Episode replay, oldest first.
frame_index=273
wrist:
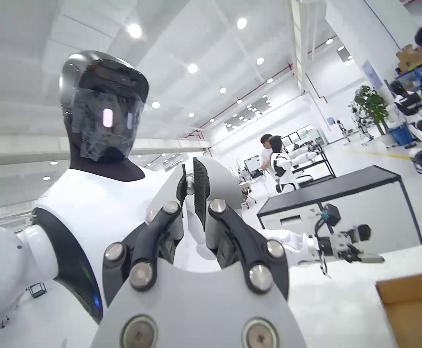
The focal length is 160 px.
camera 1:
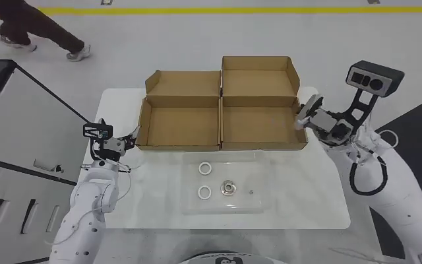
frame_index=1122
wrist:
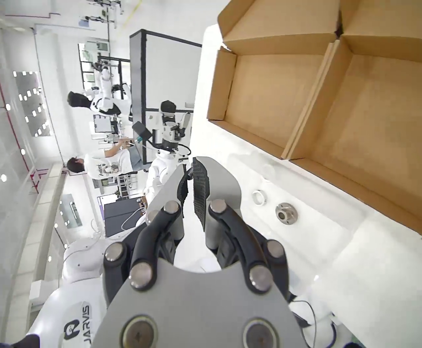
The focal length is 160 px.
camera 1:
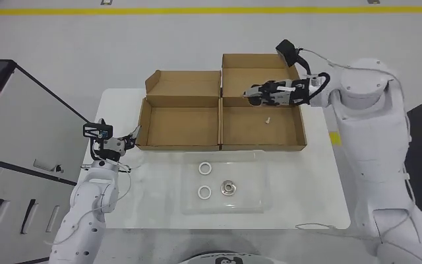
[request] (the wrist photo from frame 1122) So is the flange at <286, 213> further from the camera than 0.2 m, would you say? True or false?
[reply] True
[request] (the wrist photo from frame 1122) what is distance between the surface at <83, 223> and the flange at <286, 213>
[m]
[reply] 7.2 m
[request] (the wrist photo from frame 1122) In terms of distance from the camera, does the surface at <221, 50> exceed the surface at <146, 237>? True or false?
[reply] True
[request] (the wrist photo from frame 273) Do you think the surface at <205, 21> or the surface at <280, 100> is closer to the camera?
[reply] The surface at <205, 21>
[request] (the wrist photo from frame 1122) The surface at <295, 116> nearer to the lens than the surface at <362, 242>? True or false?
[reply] False
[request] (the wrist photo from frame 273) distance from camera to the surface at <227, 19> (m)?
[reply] 2.9 m
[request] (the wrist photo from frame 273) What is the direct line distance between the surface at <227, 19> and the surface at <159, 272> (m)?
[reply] 4.2 m
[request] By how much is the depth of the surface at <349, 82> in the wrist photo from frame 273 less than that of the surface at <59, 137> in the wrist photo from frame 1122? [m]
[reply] 0.7 m
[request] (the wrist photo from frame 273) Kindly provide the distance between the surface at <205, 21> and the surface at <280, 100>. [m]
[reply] 4.0 m
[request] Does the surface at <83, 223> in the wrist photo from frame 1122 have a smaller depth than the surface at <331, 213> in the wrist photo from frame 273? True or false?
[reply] False
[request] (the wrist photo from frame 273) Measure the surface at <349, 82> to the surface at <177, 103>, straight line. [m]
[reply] 5.3 m
